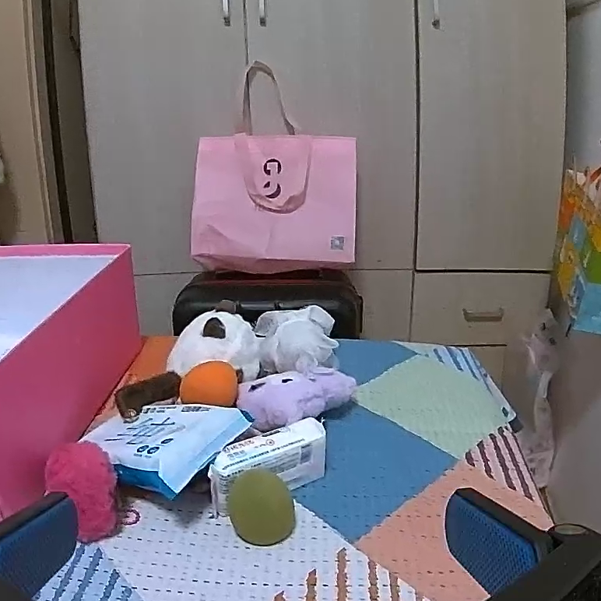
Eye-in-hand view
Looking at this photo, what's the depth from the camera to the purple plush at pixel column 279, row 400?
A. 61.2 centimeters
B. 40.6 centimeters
B.
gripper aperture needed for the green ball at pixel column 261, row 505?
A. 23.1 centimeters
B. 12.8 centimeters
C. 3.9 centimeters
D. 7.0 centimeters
C.
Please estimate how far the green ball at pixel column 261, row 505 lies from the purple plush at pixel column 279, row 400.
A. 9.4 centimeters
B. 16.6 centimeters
A.
